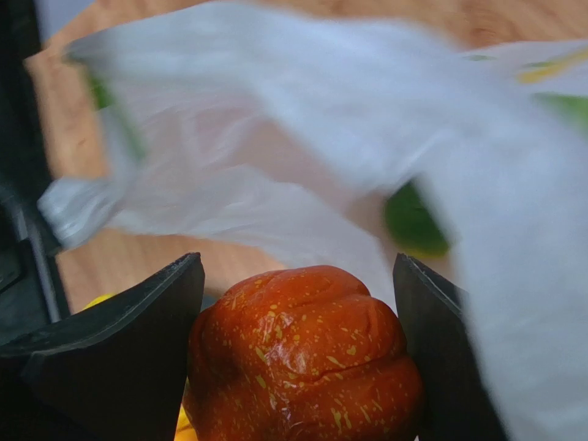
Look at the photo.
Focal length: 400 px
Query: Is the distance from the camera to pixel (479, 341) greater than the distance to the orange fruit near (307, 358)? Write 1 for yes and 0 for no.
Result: 0
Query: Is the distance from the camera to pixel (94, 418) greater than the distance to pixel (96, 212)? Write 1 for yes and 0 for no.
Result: 0
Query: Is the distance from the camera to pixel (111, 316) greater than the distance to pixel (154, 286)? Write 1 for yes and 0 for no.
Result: 0
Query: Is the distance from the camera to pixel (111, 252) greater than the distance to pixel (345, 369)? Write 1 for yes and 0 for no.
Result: 1
